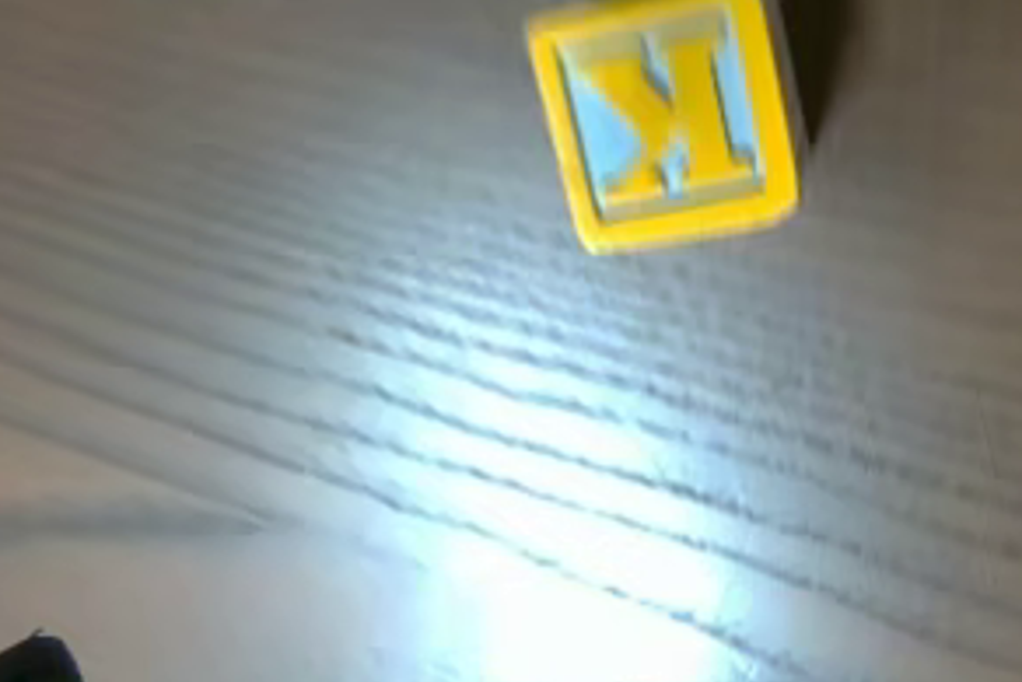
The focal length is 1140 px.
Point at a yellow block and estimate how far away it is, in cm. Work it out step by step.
Position in the image: (659, 68)
Edges: (555, 135), (785, 87)
Size in pixels = sqrt((785 - 555)^2 + (135 - 87)^2) = 235 px
Real size: about 3.0 cm
Distance from the camera = focal length * real size / size in pixels = 1140 * 3.0 / 235 = 14.6 cm
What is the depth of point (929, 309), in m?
0.174
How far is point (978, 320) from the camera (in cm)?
17.3
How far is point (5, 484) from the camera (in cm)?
21.8
